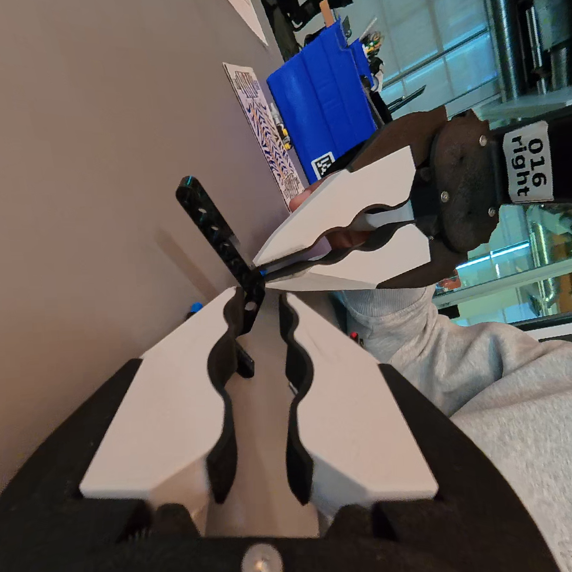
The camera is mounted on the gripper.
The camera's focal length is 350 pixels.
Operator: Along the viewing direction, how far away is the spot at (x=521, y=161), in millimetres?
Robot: 209 millimetres.
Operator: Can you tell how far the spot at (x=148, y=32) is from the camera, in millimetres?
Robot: 224 millimetres.
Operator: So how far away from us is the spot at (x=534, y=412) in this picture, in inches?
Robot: 12.5 inches.
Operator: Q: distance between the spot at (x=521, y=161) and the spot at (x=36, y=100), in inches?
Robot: 9.1 inches.
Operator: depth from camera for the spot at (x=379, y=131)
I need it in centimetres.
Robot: 18.9 centimetres.
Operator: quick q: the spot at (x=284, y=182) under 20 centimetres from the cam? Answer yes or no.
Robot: No.
